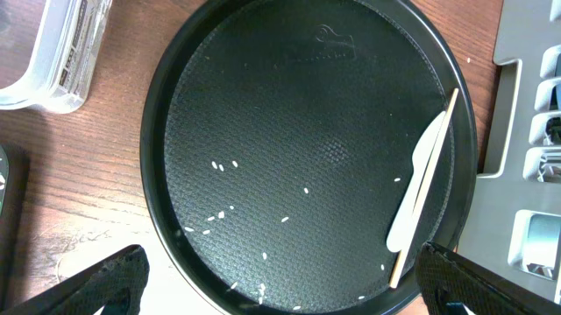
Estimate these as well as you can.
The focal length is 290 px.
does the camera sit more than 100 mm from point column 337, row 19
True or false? True.
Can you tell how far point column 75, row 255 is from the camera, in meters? About 0.219 m.
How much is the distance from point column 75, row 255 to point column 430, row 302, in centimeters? About 24.7 cm.
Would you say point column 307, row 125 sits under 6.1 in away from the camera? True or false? False.
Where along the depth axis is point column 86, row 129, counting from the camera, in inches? About 8.7 in.
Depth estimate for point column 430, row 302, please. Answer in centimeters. About 8.8 cm.
